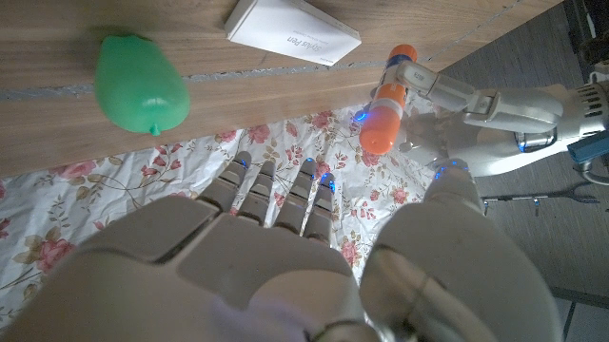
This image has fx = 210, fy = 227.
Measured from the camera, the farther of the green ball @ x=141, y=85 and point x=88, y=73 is point x=88, y=73.
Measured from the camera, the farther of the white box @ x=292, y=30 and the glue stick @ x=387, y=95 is the white box.
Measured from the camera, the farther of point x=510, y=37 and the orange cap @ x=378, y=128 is point x=510, y=37.
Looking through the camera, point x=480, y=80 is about 152 centimetres away.
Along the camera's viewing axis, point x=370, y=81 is 55 centimetres out.
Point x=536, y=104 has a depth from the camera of 16 centimetres.
